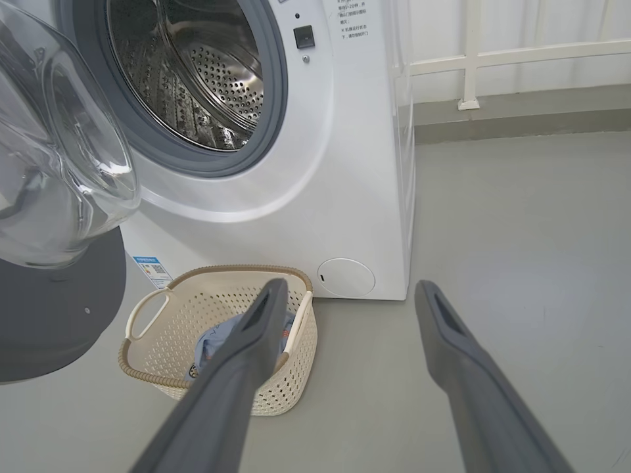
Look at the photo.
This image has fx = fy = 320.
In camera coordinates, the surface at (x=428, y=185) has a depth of 878 millimeters.
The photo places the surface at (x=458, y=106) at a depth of 1019 millimeters.
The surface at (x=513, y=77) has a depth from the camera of 1013 millimeters.
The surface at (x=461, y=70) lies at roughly 966 millimeters from the camera.
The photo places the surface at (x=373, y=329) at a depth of 560 millimeters.
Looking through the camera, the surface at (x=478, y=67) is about 930 millimeters away.
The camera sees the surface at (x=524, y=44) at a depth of 895 millimeters.
